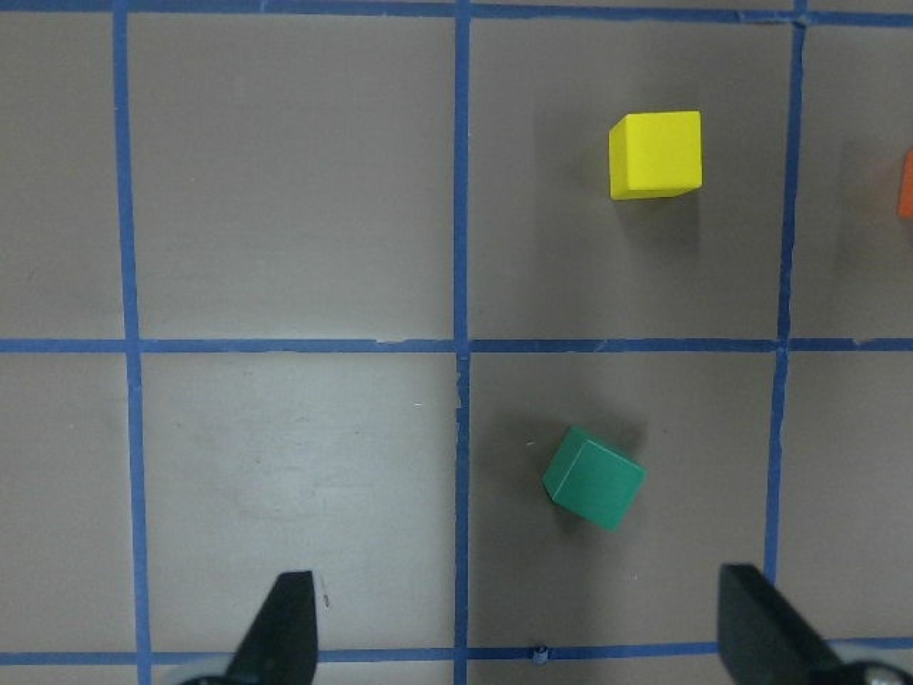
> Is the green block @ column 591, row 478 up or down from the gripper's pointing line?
Down.
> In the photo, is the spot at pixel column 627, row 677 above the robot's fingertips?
Nope.
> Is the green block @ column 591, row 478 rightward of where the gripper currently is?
Yep.
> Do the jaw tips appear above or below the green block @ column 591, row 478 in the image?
Below.
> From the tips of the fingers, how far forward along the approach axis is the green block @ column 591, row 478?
~11.2 inches.
